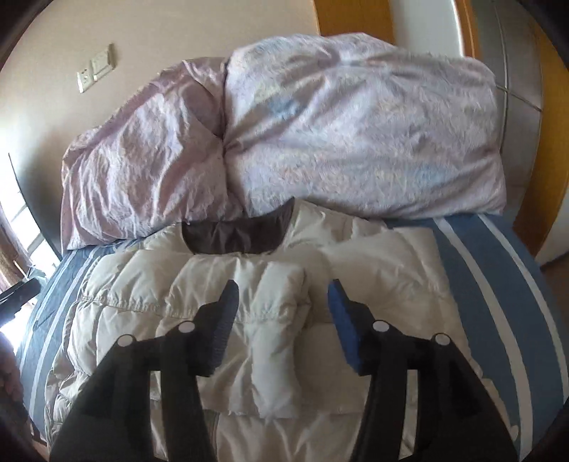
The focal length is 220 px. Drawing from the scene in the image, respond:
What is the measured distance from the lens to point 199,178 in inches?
13.62

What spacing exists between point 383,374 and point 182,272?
0.727 feet

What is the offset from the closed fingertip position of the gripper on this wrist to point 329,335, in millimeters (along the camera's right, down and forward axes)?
(40, 58, 50)

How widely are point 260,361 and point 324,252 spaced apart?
15.1 centimetres

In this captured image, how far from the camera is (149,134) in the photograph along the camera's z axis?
1.091ft

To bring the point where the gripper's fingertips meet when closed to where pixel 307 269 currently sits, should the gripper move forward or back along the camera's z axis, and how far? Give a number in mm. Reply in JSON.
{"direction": "forward", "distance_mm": 107}

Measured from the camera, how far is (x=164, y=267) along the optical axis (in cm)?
22.9

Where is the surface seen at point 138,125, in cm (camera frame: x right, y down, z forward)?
(-29.4, -21.4, 33.3)

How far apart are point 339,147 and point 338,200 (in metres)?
0.08

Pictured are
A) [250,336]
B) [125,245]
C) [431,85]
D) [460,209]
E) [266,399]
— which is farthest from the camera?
[125,245]

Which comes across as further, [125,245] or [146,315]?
[125,245]

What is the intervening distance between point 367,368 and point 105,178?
546mm

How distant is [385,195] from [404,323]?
8.28 inches

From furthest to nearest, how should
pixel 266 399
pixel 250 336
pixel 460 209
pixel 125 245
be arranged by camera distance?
1. pixel 125 245
2. pixel 460 209
3. pixel 250 336
4. pixel 266 399

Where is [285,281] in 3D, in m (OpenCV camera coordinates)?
(0.001, 0.043, 0.185)

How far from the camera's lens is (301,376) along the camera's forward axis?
0.486ft

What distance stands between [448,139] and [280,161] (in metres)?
0.29

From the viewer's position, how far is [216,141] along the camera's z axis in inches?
14.92

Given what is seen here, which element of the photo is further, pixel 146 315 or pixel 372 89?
pixel 372 89

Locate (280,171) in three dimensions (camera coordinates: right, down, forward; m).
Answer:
(-0.005, -0.095, 0.333)

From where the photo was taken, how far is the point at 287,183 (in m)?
0.34

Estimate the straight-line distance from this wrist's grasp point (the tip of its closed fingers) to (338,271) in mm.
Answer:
112

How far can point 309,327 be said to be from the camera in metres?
0.19

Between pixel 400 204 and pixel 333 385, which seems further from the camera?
pixel 400 204

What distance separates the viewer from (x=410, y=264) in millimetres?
197

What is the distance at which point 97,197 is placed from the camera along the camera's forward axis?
35.9cm

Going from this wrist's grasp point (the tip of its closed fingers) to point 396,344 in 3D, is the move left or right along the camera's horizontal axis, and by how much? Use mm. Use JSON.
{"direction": "right", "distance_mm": 41}
